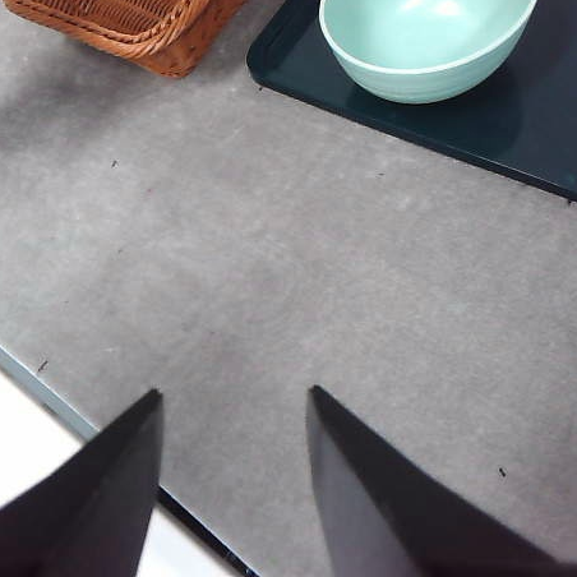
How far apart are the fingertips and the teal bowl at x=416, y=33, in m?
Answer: 0.345
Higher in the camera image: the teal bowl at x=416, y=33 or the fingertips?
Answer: the teal bowl at x=416, y=33
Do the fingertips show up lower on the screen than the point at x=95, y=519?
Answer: no
